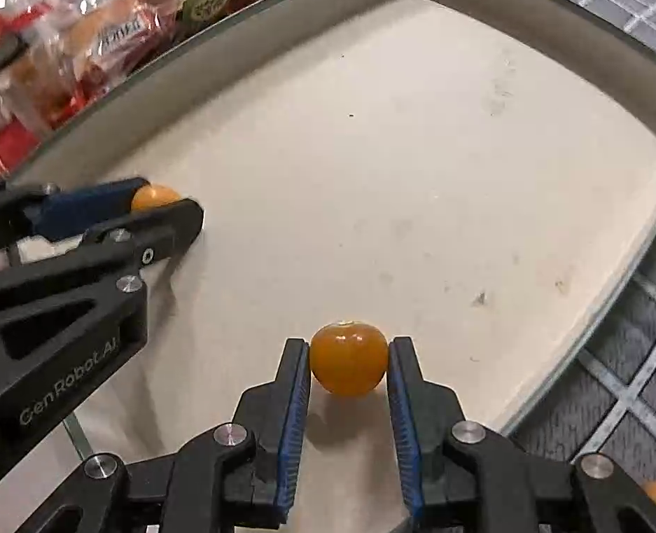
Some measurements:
1. Which has more distance from the camera: the spot at (x=653, y=431) or the spot at (x=603, y=1)?
[A] the spot at (x=653, y=431)
[B] the spot at (x=603, y=1)
[B] the spot at (x=603, y=1)
2. Can you tell how far the spot at (x=261, y=375) is from the camera?
[A] 23.6 centimeters
[B] 8.6 centimeters
[C] 14.2 centimeters
[C] 14.2 centimeters
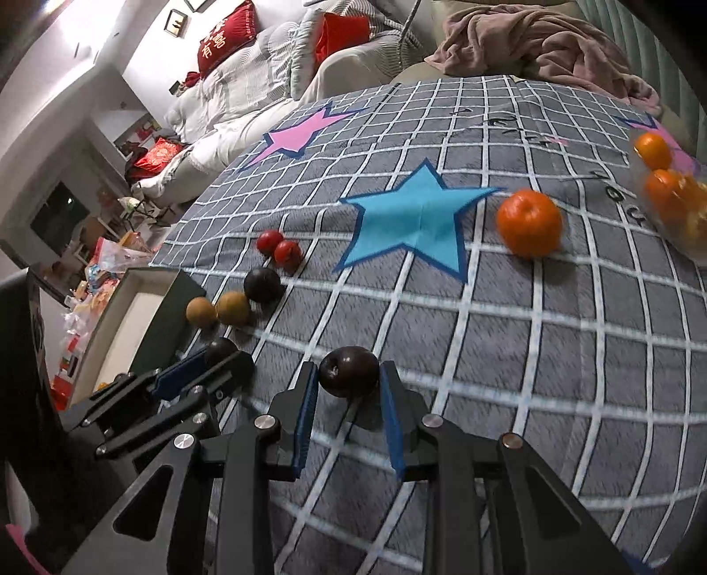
3. Which has more distance from the camera: the spot at (x=219, y=265) or the spot at (x=439, y=471)?
[A] the spot at (x=439, y=471)
[B] the spot at (x=219, y=265)
[B] the spot at (x=219, y=265)
4. Can you tell how far the spot at (x=431, y=454) is from the camera?
[A] 2.1 centimeters
[B] 3.8 centimeters
[C] 6.7 centimeters
[D] 1.2 centimeters
[C] 6.7 centimeters
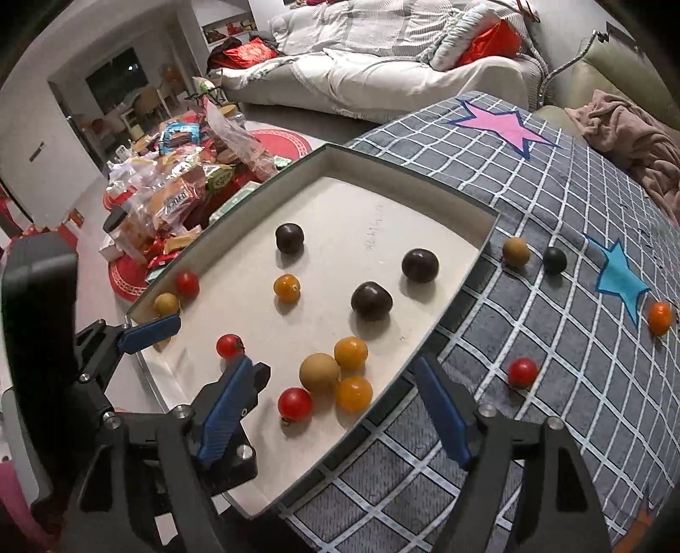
5. Which has more distance from the camera: the spot at (x=149, y=213) or the spot at (x=505, y=345)?
[A] the spot at (x=149, y=213)
[B] the spot at (x=505, y=345)
[A] the spot at (x=149, y=213)
6. Can you tell how far the spot at (x=428, y=115) is from the camera?
[A] 17.8 centimeters
[B] 4.5 centimeters
[C] 35.7 centimeters
[D] 8.9 centimeters
[C] 35.7 centimeters
